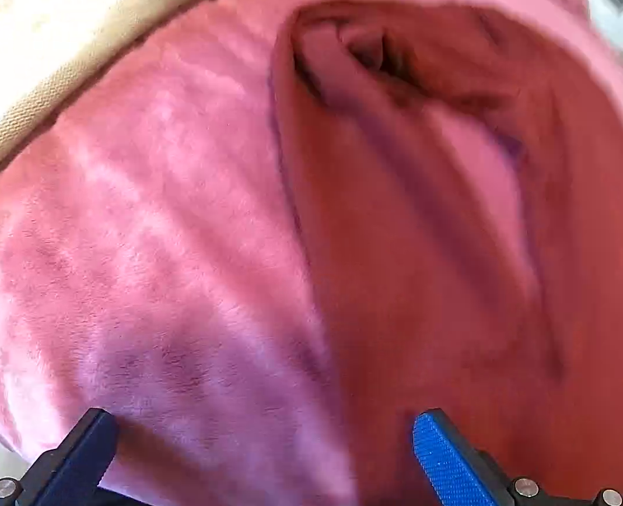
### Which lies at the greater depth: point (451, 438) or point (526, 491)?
Point (451, 438).

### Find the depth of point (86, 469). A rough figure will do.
7 centimeters.

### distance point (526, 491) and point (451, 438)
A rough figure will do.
3 centimeters.

